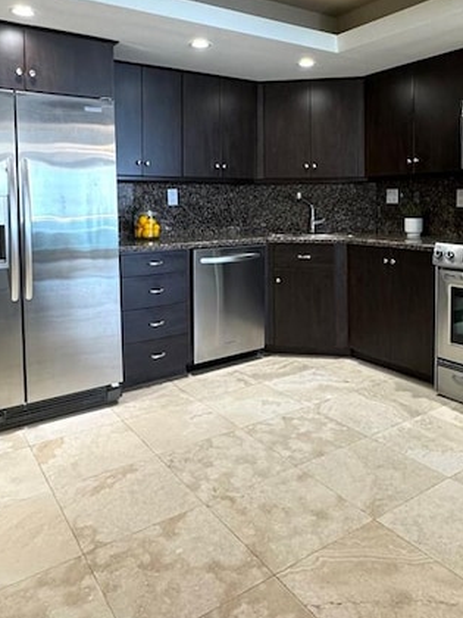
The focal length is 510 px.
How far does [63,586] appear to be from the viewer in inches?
75.6

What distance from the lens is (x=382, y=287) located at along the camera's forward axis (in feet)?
12.1

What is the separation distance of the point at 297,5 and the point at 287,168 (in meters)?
1.29

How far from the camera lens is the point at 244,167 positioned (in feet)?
13.4

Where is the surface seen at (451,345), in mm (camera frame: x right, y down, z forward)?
(1390, 197, 3209)

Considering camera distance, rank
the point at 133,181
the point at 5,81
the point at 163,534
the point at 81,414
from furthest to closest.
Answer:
the point at 133,181, the point at 81,414, the point at 5,81, the point at 163,534

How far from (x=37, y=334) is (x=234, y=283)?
4.66 feet

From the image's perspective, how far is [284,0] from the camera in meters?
3.10

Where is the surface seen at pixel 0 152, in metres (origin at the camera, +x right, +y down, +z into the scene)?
(-1.24, -0.87, 2.75)

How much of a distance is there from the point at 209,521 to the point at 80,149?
2.07 metres

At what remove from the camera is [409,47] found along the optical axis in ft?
10.1

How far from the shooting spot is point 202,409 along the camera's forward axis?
3.24 meters

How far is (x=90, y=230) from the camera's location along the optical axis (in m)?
3.09

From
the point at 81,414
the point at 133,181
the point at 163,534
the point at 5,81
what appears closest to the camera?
the point at 163,534

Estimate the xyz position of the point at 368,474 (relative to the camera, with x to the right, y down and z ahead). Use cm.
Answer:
(63, 72, 246)

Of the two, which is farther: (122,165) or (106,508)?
(122,165)

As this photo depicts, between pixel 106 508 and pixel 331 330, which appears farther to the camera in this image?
pixel 331 330

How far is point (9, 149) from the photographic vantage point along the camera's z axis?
277 cm

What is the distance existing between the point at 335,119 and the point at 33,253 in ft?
8.32

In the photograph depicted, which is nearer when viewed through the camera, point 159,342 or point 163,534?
point 163,534

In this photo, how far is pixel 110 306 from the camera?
3282 mm

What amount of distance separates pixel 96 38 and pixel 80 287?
1494mm

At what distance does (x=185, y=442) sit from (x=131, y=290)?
3.56 feet
